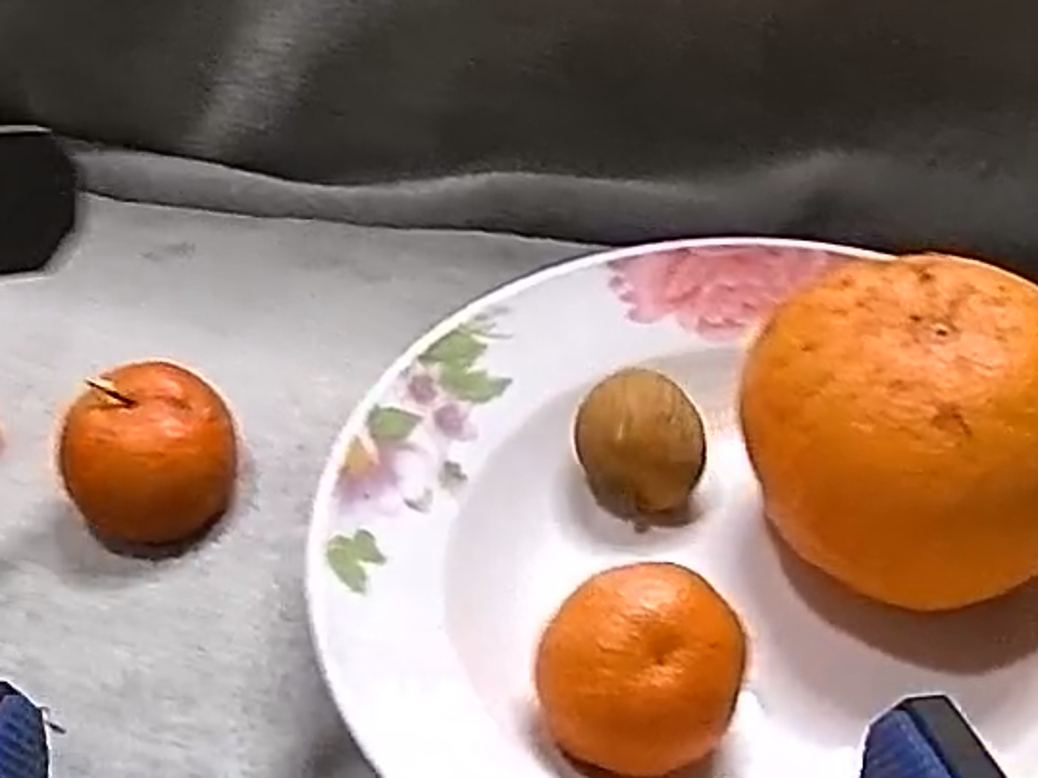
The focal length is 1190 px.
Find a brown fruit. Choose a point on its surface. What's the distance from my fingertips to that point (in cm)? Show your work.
Where the fingertips would meet: at (454, 712), depth ≈ 12.9 cm
Brown fruit: at (634, 426), depth ≈ 24.2 cm
Ahead = object depth - fingertip depth = 24.2 - 12.9 = 11.3 cm
Right of the fingertips ≈ 3.8 cm
Down from the fingertips ≈ -2.8 cm
Distance = sqrt(ahead^2 + right^2 + down^2) = sqrt(11.3^2 + 3.8^2 + (-2.8)^2) = 12.2 cm
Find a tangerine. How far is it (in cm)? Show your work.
Location: (646, 651)
Edge pixels: (640, 565), (640, 777)
Size in the image = 777 - 565 = 212 px
Real size ≈ 3.6 cm
Depth = focal length * real size / size in the image = 1190 * 3.6 / 212 = 20.2 cm
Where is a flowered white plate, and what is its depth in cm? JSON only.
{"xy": [453, 520], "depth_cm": 23.9}
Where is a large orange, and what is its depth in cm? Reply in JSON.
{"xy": [923, 409], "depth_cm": 19.4}
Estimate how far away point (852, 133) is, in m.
0.311
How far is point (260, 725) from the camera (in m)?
0.224
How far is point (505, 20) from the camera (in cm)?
31.4
